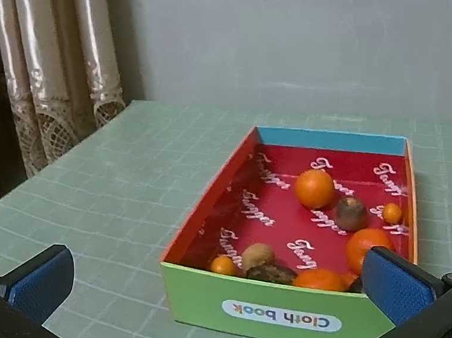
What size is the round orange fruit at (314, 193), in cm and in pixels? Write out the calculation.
True size ≈ 3.9 cm
Opposite edges: (314, 169), (314, 209)
Size in the image = 209 - 169 = 40 px
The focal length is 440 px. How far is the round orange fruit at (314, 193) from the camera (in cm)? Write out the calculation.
Distance = focal length × true size / size in the image = 440 × 3.9 / 40 = 42.9 cm
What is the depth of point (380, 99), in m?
0.666
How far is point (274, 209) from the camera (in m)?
0.431
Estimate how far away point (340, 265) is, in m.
0.347
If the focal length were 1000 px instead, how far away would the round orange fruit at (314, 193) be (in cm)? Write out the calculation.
Distance = focal length × true size / size in the image = 1000 × 3.9 / 40 = 97.5 cm
